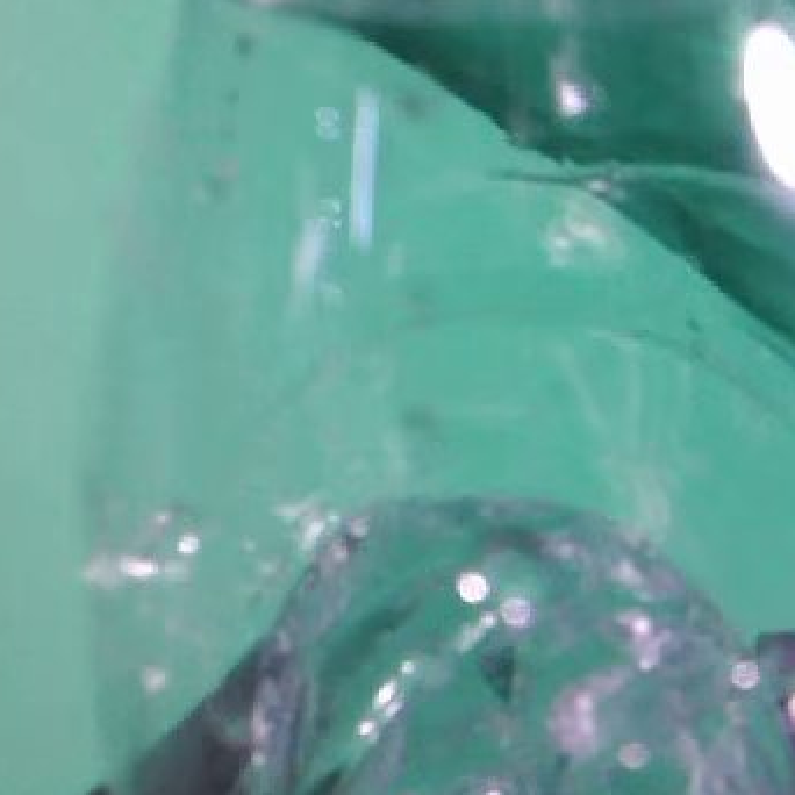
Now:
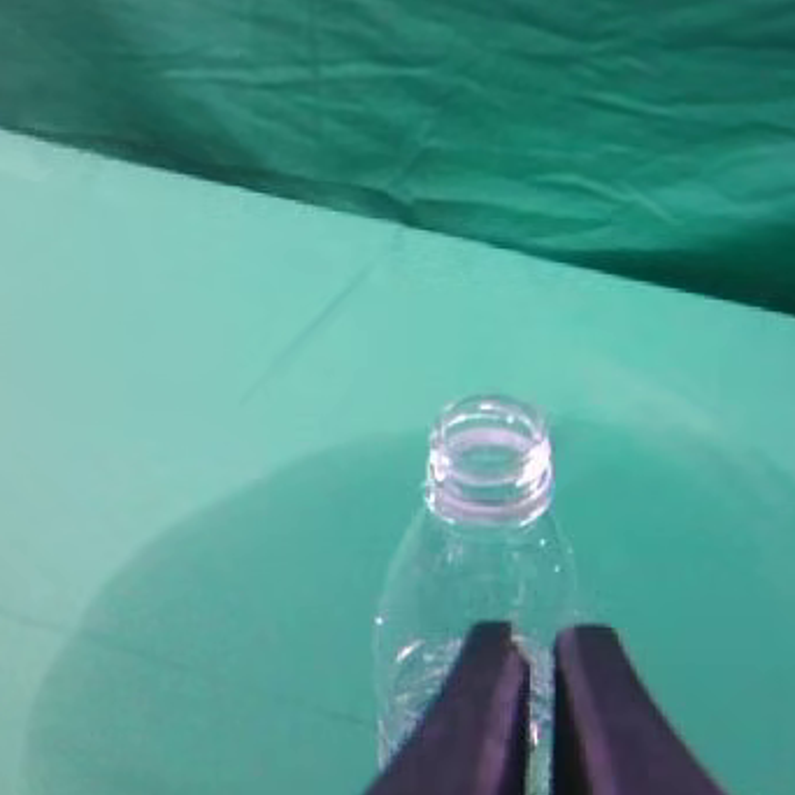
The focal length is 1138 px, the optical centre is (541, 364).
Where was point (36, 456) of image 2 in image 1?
[64, 542]
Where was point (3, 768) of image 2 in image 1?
out of view
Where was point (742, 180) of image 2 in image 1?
out of view
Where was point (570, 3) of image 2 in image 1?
out of view
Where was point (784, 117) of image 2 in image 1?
out of view
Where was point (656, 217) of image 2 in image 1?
out of view
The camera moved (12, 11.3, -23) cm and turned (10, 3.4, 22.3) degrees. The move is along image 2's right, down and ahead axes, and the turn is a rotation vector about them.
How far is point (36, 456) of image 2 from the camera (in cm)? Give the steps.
Same point in image 1: (64, 542)
Lens distortion: small
Corrected for the turn = (64, 542) rotated by (-10, -3.4, -22.3) degrees = (106, 956)
Parallax in y = 956 - 456 = 500 px
Pixels from centre = 956 - 364 = 592 px
Depth = (focal length × move down - pixels from centre × move ahead) / parallax = (1138 × 11.3 - 592 × (-23)) / 500 = (12859.4 - (-13616)) / 500 = 26475.4 / 500 = 53.0 cm
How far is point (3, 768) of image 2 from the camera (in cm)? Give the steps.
Same point in image 1: out of view, so can't triangulate
Depth by eye ≈ 39.8 cm
